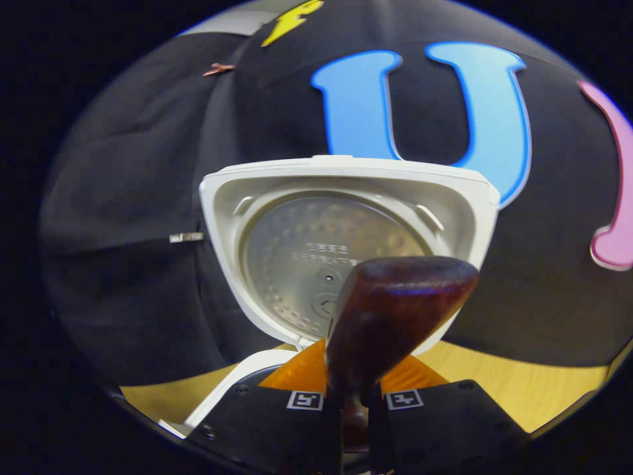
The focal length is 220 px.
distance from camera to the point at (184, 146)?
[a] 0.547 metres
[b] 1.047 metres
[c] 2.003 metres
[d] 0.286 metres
a
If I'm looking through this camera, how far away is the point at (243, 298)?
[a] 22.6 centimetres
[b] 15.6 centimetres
a
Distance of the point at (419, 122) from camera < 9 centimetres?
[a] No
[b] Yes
a
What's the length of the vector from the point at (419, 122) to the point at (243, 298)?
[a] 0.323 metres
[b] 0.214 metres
a
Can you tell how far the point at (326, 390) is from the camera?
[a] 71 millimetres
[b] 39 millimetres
a
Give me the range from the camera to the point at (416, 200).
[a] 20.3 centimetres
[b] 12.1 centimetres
b
